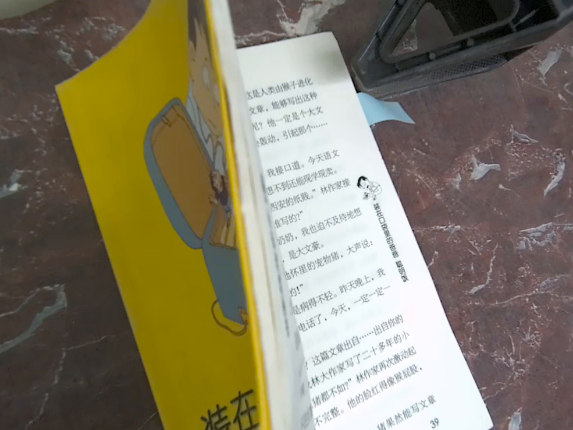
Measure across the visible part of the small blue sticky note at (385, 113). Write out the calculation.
Actual span ~ 3.4 cm
Edges: (362, 107), (414, 122)
Apparent span = sqrt((414 - 362)**2 + (122 - 107)**2) = 54 px
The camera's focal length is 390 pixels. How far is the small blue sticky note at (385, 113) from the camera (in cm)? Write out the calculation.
Depth = focal length * actual span / apparent span = 390 * 3.4 / 54 = 24.6 cm
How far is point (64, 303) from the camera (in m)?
0.169
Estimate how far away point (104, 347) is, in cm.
17.0
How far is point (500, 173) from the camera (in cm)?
25.2
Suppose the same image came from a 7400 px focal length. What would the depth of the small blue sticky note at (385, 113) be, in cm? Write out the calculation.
Depth = focal length * actual span / apparent span = 7400 * 3.4 / 54 = 465.9 cm
